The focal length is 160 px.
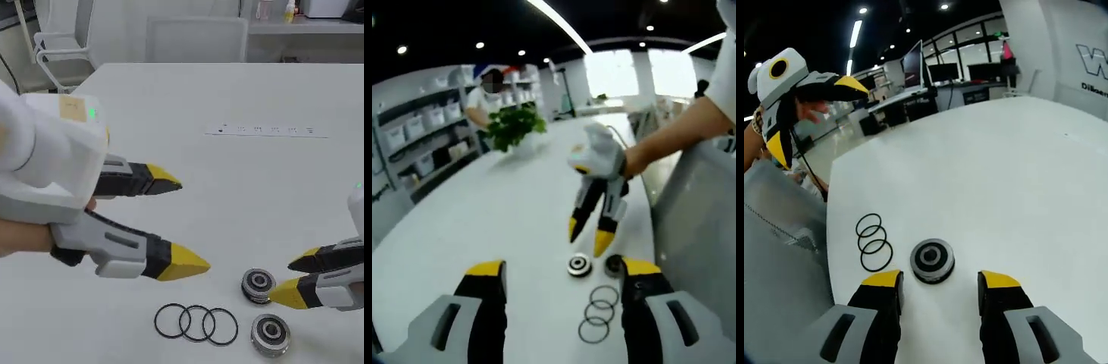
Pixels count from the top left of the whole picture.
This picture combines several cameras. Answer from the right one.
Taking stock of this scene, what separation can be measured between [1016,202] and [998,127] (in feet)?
0.921

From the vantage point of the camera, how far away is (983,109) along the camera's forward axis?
0.570 m

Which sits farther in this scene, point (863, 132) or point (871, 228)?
point (863, 132)

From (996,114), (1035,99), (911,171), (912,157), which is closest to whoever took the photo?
(911,171)

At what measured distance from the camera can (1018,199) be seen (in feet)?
0.600

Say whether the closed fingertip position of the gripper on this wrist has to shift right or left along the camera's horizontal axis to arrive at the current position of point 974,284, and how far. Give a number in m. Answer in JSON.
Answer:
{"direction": "right", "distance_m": 0.026}

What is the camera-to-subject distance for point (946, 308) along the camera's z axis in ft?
0.349

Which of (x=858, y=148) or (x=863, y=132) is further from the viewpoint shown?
(x=863, y=132)

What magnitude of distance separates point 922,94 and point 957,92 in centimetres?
149.7

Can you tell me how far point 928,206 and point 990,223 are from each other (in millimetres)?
85

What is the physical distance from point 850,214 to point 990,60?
3.738 metres

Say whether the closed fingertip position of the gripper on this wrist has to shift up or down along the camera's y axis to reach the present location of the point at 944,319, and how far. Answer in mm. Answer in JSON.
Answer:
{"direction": "down", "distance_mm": 45}

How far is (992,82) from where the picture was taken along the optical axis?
187.6 centimetres

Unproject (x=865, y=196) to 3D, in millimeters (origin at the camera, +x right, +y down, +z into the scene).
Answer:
(-108, 24, 272)

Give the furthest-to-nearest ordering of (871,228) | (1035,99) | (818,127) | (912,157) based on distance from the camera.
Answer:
(818,127) > (1035,99) > (912,157) > (871,228)

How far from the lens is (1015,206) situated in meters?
0.175

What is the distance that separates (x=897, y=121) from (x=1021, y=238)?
3.582 meters

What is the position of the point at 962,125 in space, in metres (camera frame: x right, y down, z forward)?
(0.105, -0.168, 0.445)

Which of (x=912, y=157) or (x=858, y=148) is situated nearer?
(x=912, y=157)

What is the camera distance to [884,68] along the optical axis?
4.155 m

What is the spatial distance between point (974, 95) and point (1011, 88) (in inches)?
24.24

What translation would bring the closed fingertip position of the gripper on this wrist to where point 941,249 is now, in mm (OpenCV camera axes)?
(-2, -9, 17)

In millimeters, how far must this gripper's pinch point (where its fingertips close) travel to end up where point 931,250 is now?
22

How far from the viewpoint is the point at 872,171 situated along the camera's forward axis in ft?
1.120

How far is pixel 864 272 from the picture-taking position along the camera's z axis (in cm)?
15.3

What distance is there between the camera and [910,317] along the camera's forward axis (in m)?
0.105

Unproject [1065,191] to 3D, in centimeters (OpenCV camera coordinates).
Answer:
(20.0, 1.0, 16.8)
